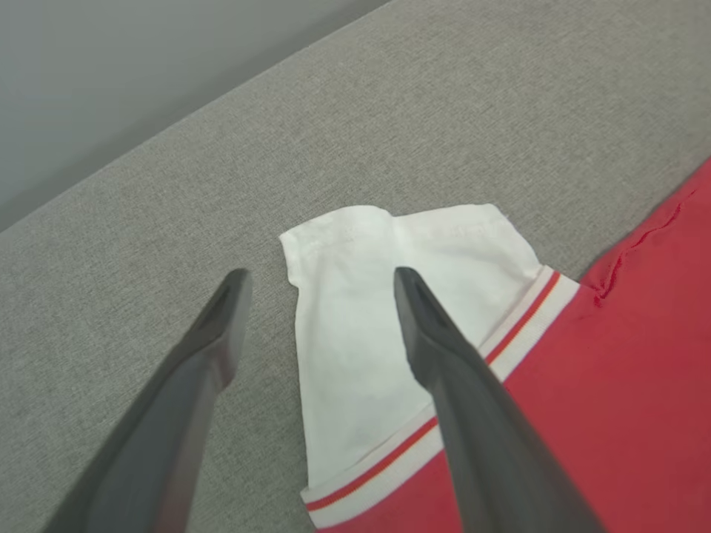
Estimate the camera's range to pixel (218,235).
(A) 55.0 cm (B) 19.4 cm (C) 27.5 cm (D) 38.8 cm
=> (B) 19.4 cm
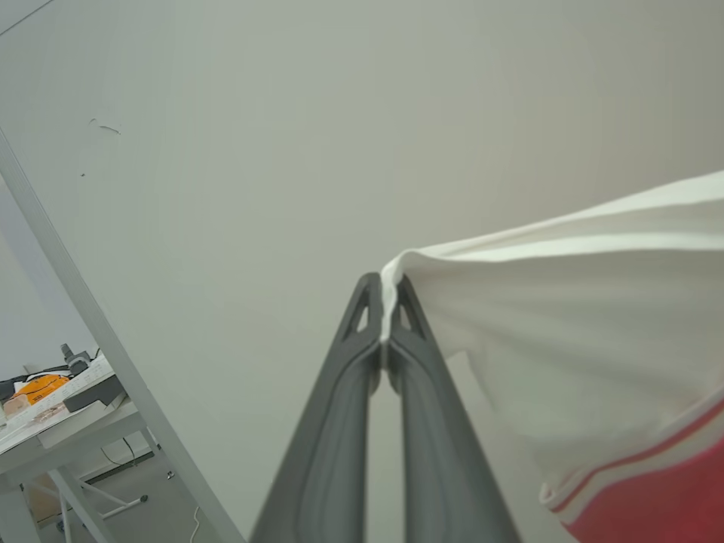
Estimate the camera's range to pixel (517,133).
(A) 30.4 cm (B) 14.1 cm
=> (A) 30.4 cm
